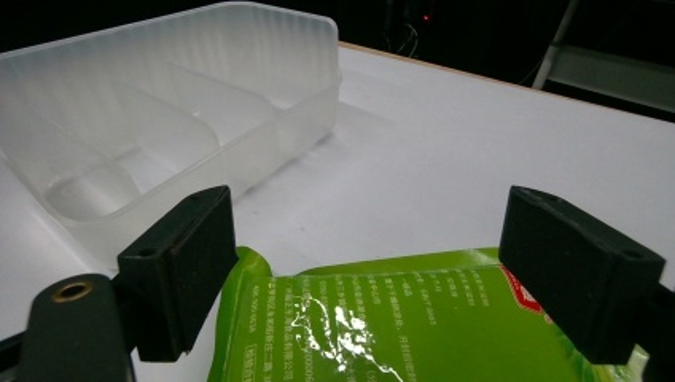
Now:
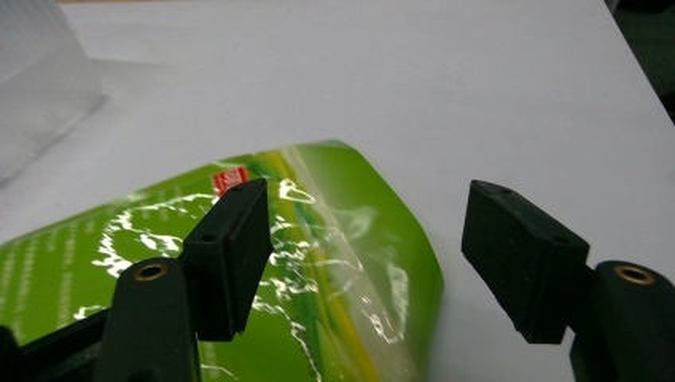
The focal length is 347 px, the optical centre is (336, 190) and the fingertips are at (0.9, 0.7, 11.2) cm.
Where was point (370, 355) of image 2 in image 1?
out of view
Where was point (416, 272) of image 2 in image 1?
out of view
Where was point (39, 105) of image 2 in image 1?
[294, 131]
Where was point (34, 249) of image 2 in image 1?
[359, 295]
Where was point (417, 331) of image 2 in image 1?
out of view
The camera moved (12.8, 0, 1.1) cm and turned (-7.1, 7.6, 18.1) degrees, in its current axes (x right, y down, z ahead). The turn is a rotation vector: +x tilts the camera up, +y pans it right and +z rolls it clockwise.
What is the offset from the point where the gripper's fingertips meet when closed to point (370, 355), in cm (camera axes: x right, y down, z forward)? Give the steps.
In image 1: out of view, so can't triangulate
Depth by eye ≈ 12.8 cm
Right of the camera = (x - centre x) * depth / focal length = (370 - 336) * 12.8 / 347 = 1.3 cm
Down from the camera = (y - centre y) * depth / focal length = (355 - 190) * 12.8 / 347 = 6.1 cm
Offset = (right, down, depth) - fingertips = (1.3, 6.1, 12.8) - (0.9, 0.7, 11.2) = (0.4, 5.4, 1.6) cm
Between the fingers? no
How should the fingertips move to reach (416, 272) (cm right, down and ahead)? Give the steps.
In image 1: out of view, so can't triangulate
Depth by eye ≈ 14.9 cm
Right of the camera = (x - centre x) * depth / focal length = (416 - 336) * 14.9 / 347 = 3.4 cm
Down from the camera = (y - centre y) * depth / focal length = (272 - 190) * 14.9 / 347 = 3.5 cm
Offset = (right, down, depth) - fingertips = (3.4, 3.5, 14.9) - (0.9, 0.7, 11.2) = (2.5, 2.8, 3.7) cm
Between the fingers? no
